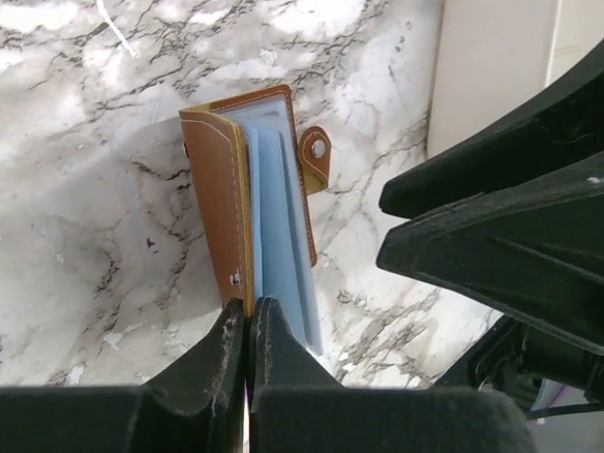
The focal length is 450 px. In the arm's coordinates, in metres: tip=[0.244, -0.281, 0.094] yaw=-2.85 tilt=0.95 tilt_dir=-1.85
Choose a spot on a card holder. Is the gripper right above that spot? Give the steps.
Card holder: pixel (255, 235)
Spot straight below the gripper: (158, 276)
Gap right in the image ≈ -0.007 m (measured parallel to the ground, though from here the point appears right of the landing spot)
Gap up in the image ≈ 0.025 m
Image right, in the arm's axes = (cos(yaw), sin(yaw)) = (cos(-2.85), sin(-2.85)) = (-0.958, -0.287)
Image up, in the arm's axes = (-sin(yaw), cos(yaw)) = (0.287, -0.958)
Move = gap right × image right + gap up × image up = -0.007 × (-0.958, -0.287) + 0.025 × (0.287, -0.958) = (0.014, -0.022) m
Goal = tip + move = (0.244, -0.281) + (0.014, -0.022) = (0.258, -0.303) m
Length of the move = √(0.014² + (-0.022)²) = 0.026 m
Lined up (within 0.02 m)? 0.026 ≥ 0.02, so no
